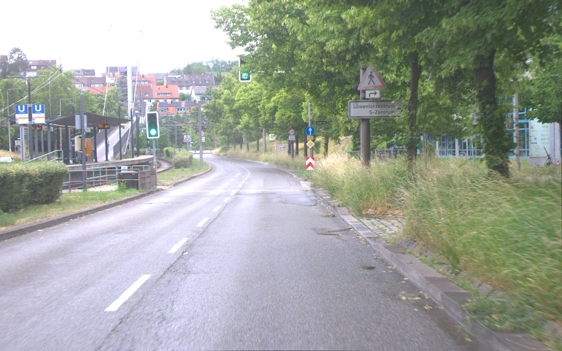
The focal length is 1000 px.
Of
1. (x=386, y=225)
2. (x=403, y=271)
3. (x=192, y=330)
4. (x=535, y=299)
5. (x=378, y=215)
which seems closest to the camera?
(x=535, y=299)

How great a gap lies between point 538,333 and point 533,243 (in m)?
0.93

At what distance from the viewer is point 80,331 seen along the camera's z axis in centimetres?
885

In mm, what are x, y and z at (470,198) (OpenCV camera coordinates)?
(2317, 322, 12126)

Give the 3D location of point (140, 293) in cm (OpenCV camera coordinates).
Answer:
(-156, 136, 1124)

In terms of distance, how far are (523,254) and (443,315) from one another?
52.9 inches

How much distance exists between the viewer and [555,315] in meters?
7.66

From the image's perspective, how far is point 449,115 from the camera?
34242 millimetres

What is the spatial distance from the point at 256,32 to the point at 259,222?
15156mm

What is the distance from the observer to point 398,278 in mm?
12788

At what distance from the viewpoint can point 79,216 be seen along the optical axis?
24.3 meters

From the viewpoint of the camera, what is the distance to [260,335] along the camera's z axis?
864 centimetres

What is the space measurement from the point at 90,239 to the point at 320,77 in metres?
18.7

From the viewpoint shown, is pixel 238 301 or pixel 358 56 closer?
pixel 238 301

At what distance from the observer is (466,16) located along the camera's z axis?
48.3 ft

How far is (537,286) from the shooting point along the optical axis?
8496mm

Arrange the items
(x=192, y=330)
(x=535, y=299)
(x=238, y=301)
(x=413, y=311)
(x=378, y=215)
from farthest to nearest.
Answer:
(x=378, y=215) → (x=238, y=301) → (x=413, y=311) → (x=192, y=330) → (x=535, y=299)

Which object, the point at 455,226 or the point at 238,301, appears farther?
the point at 455,226

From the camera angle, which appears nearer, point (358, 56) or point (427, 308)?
point (427, 308)

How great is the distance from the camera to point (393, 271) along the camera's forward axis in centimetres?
1340

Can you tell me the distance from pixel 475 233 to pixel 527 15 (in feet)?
16.6

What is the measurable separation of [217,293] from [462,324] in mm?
3112

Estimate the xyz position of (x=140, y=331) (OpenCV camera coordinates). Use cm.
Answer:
(-122, 140, 885)
